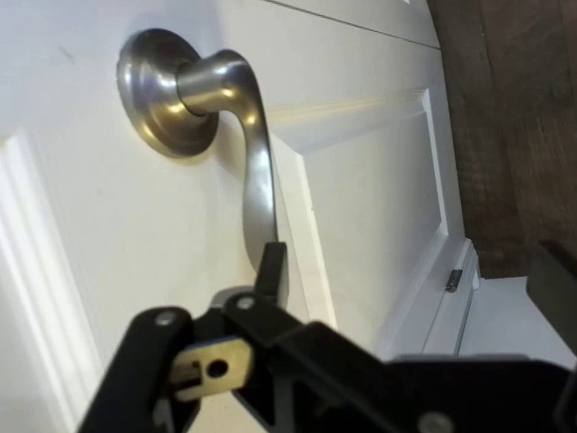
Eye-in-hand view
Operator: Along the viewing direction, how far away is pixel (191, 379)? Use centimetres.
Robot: About 11.4 cm
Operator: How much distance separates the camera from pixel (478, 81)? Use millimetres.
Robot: About 991 mm
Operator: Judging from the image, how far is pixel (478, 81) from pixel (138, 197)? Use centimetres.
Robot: About 96.7 cm
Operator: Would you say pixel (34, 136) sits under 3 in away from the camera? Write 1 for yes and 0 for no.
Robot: 0
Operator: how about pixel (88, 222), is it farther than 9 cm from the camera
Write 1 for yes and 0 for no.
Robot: 1
